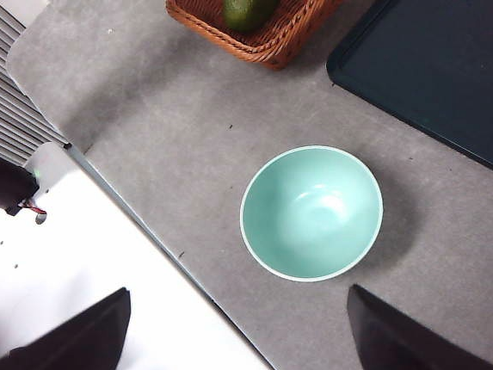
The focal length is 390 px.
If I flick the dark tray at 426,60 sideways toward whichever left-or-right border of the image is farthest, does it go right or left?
left
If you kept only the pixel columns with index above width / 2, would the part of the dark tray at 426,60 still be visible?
yes
